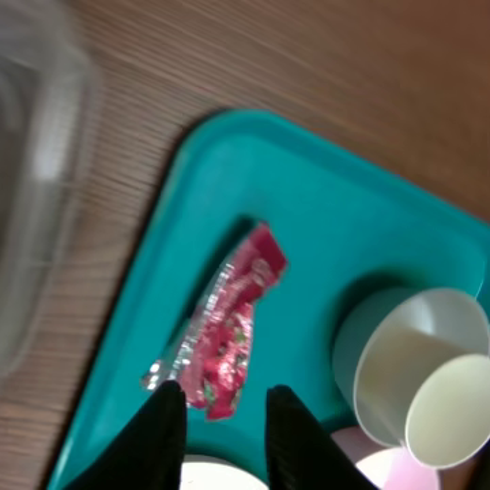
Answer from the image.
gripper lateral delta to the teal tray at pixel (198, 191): Left 0.7 in.
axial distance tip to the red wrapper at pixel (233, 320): 6.3 in.
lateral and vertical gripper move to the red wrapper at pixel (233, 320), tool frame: Right 0.2 in, down 3.6 in.
